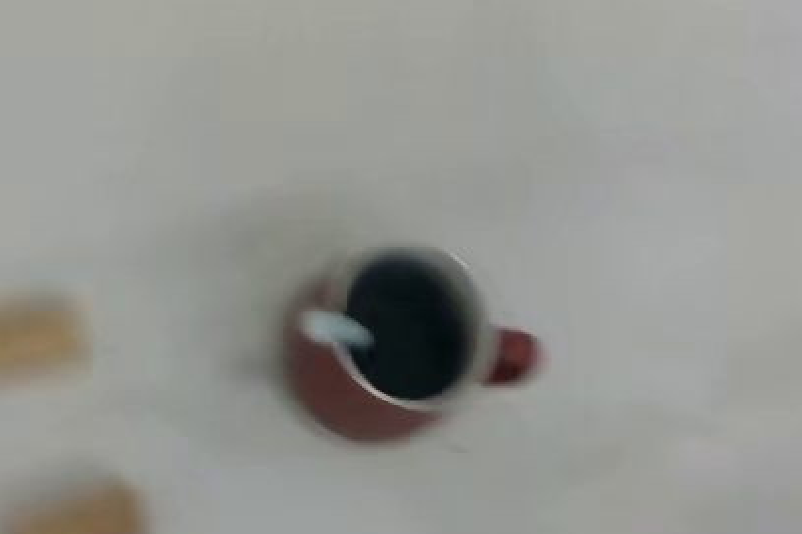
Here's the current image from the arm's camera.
(1) the red cup @ (331, 386) broader than 4.8 cm
Reply YES or NO.
Solution: YES.
(2) At what distance from the camera does the red cup @ (331, 386) appear?
Solution: 55.0 cm.
